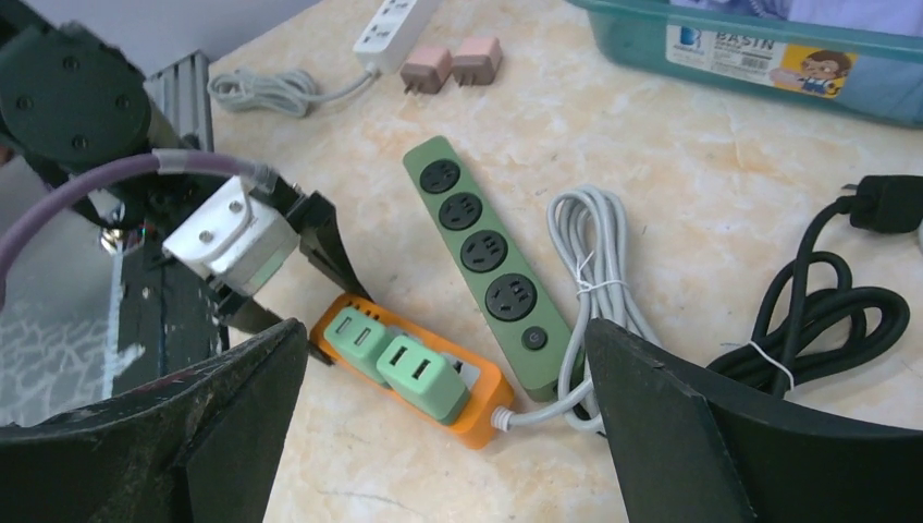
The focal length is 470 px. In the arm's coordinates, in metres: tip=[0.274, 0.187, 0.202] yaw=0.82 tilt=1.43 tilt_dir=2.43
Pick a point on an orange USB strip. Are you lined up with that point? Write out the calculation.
Orange USB strip: pixel (472, 429)
Where the gripper would land if it went straight down: (532, 445)
Gap right in the picture ≈ -0.028 m
Gap up in the picture ≈ 0.001 m
Picture right, in the arm's axes = (cos(yaw), sin(yaw)) = (cos(0.82), sin(0.82)) = (0.682, 0.731)
Picture up, in the arm's axes = (-sin(yaw), cos(yaw)) = (-0.731, 0.682)
Move = gap right × picture right + gap up × picture up = -0.028 × (0.682, 0.731) + 0.001 × (-0.731, 0.682) = (-0.020, -0.020) m
Goal = tip + move = (0.274, 0.187) + (-0.020, -0.020) = (0.254, 0.167) m
Distance to move = √((-0.020)² + (-0.020)²) = 0.028 m
Lined up (within 0.02 m)? 0.028 ≥ 0.02, so no
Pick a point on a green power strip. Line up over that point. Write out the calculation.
Green power strip: pixel (527, 324)
Where the gripper would land if it went straight down: (532, 445)
Gap right in the picture ≈ 0.006 m
Gap up in the picture ≈ 0.071 m
Picture right, in the arm's axes = (cos(yaw), sin(yaw)) = (cos(0.82), sin(0.82)) = (0.682, 0.731)
Picture up, in the arm's axes = (-sin(yaw), cos(yaw)) = (-0.731, 0.682)
Move = gap right × picture right + gap up × picture up = 0.006 × (0.682, 0.731) + 0.071 × (-0.731, 0.682) = (-0.048, 0.053) m
Goal = tip + move = (0.274, 0.187) + (-0.048, 0.053) = (0.226, 0.240) m
Distance to move = √((-0.048)² + 0.053²) = 0.072 m
Lined up already (within 0.02 m)? 0.072 ≥ 0.02, so no
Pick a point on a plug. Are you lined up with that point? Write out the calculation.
Plug: pixel (886, 211)
Where the gripper would land if it went straight down: (532, 445)
Gap right in the picture ≈ 0.230 m
Gap up in the picture ≈ 0.114 m
Picture right, in the arm's axes = (cos(yaw), sin(yaw)) = (cos(0.82), sin(0.82)) = (0.682, 0.731)
Picture up, in the arm's axes = (-sin(yaw), cos(yaw)) = (-0.731, 0.682)
Move = gap right × picture right + gap up × picture up = 0.230 × (0.682, 0.731) + 0.114 × (-0.731, 0.682) = (0.074, 0.246) m
Goal = tip + move = (0.274, 0.187) + (0.074, 0.246) = (0.348, 0.433) m
Distance to move = √(0.074² + 0.246²) = 0.257 m
Lined up (within 0.02 m)? 0.257 ≥ 0.02, so no
